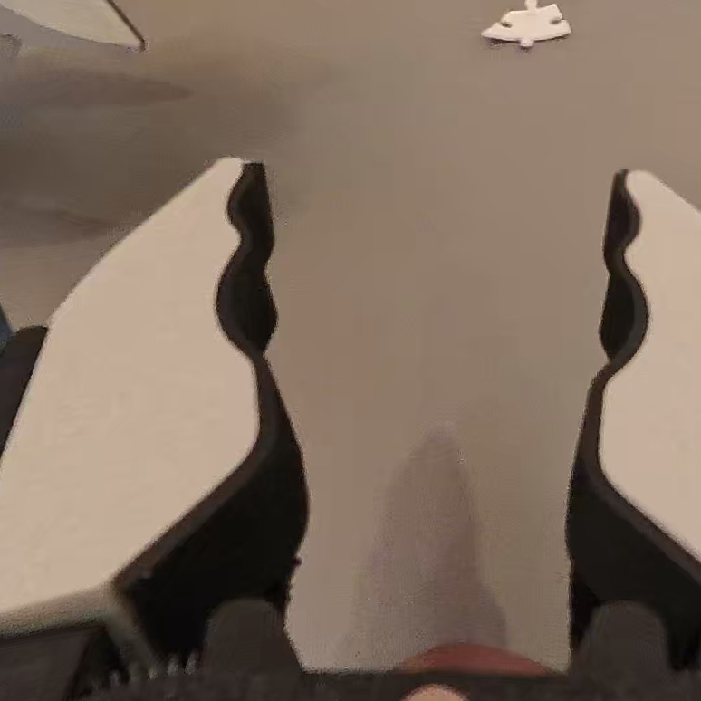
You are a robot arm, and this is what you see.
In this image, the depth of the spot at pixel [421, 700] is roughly 56 mm.
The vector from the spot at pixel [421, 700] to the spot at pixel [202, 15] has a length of 357 mm.
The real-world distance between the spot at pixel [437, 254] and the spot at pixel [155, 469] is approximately 186 mm.
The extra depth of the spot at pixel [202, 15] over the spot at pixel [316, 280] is 97 mm.
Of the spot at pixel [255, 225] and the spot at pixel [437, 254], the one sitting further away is the spot at pixel [437, 254].
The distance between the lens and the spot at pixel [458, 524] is 201 mm.
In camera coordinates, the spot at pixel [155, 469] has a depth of 77 mm.
